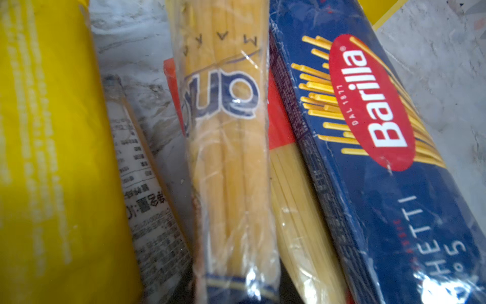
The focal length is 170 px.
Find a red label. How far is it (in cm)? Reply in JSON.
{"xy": [372, 107], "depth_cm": 10.2}
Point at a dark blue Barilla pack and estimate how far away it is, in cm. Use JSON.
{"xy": [409, 236], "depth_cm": 8.6}
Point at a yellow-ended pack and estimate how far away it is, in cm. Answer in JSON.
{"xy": [68, 255], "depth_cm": 6.8}
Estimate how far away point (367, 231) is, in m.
0.089
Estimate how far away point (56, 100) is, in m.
0.073
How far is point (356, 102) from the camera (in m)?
0.104
